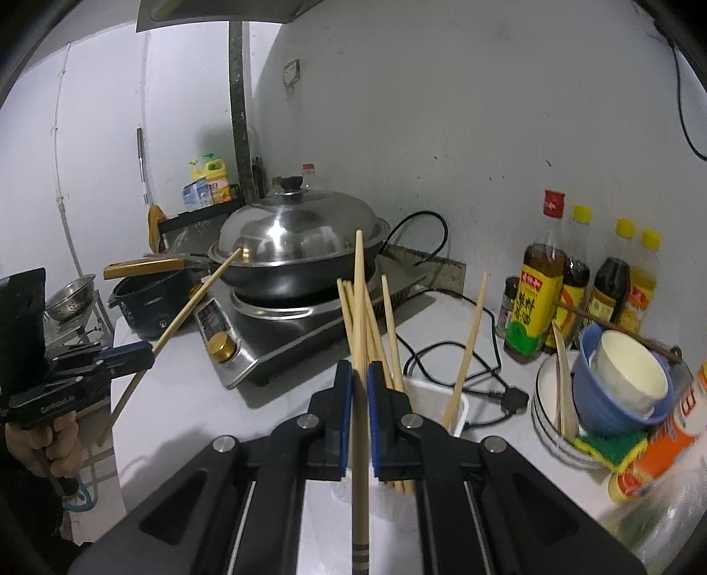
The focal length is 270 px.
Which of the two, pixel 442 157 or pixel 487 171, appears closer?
pixel 487 171

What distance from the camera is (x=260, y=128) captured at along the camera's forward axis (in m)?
0.93

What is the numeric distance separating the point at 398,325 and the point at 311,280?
20.2cm

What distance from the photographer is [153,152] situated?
784mm

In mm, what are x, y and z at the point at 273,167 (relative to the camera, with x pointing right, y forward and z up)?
(-337, 959, 509)

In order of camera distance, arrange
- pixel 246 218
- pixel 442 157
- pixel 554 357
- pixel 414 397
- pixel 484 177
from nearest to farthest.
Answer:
1. pixel 414 397
2. pixel 554 357
3. pixel 246 218
4. pixel 484 177
5. pixel 442 157

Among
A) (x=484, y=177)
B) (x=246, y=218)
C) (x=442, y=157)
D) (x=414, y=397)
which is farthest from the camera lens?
(x=442, y=157)

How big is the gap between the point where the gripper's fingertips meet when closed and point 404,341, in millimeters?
336

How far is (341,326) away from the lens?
41.5 centimetres

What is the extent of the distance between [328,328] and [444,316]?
241mm

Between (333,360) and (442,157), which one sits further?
(442,157)

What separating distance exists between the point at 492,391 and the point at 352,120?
667mm

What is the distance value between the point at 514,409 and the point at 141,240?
1719 mm

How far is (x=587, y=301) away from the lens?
31.1cm

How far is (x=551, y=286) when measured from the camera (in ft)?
0.97

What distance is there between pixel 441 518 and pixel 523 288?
1.206 feet

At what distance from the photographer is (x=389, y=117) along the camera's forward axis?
20.18 inches

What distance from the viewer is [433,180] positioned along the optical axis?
0.51 meters

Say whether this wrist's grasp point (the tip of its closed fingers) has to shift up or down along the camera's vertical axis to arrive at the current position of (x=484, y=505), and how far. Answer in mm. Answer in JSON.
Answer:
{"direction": "down", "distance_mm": 19}

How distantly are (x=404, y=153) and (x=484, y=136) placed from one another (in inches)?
7.51

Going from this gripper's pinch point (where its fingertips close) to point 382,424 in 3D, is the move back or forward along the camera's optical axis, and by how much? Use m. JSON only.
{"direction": "back", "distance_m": 0.050}

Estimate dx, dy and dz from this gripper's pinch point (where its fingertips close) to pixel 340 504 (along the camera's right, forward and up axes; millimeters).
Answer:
(-19, 90, -178)

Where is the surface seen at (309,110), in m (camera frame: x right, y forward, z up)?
(-0.149, 0.684, 0.570)

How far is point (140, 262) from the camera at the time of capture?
36.4cm

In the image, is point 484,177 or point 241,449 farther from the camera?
point 484,177

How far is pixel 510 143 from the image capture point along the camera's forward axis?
0.36 m

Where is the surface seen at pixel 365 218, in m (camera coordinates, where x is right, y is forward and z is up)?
(0.012, 0.419, 0.123)
